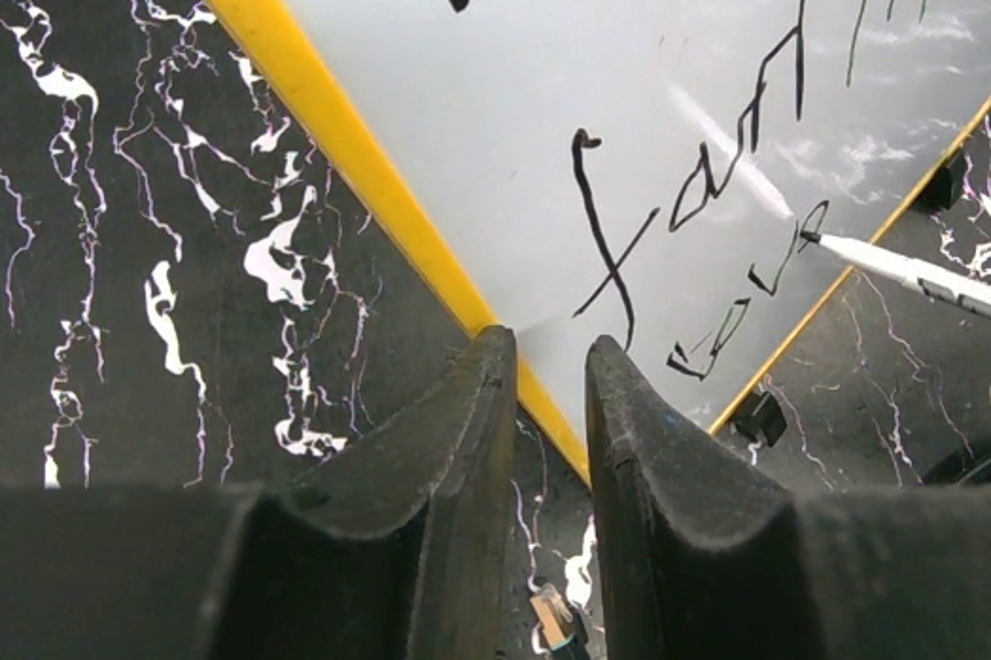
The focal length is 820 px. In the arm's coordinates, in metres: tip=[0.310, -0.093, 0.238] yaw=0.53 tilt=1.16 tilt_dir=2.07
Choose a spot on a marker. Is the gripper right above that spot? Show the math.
Marker: pixel (927, 278)
Going straight down, the gripper lands at: (537, 371)
Offset right in the image ≈ 0.127 m
Offset up in the image ≈ 0.039 m
Image right, in the arm's axes = (cos(yaw), sin(yaw)) = (cos(0.53), sin(0.53)) = (0.863, 0.506)
Image up, in the arm's axes = (-sin(yaw), cos(yaw)) = (-0.506, 0.863)
Move = offset right × image right + offset up × image up = 0.127 × (0.863, 0.506) + 0.039 × (-0.506, 0.863) = (0.090, 0.098) m
Goal = tip + move = (0.310, -0.093) + (0.090, 0.098) = (0.400, 0.005) m
Length of the move = √(0.090² + 0.098²) = 0.133 m
Lined up (within 0.02 m)? 0.133 ≥ 0.02, so no
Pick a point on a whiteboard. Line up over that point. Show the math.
Whiteboard: pixel (666, 65)
Going straight down, the gripper lands at: (537, 371)
Offset right in the image ≈ 0.022 m
Offset up in the image ≈ 0.053 m
Image right, in the arm's axes = (cos(yaw), sin(yaw)) = (cos(0.53), sin(0.53)) = (0.863, 0.506)
Image up, in the arm's axes = (-sin(yaw), cos(yaw)) = (-0.506, 0.863)
Move = offset right × image right + offset up × image up = 0.022 × (0.863, 0.506) + 0.053 × (-0.506, 0.863) = (-0.008, 0.057) m
Goal = tip + move = (0.310, -0.093) + (-0.008, 0.057) = (0.302, -0.036) m
Length of the move = √((-0.008)² + 0.057²) = 0.058 m
Lined up already (within 0.02 m)? 0.058 ≥ 0.02, so no
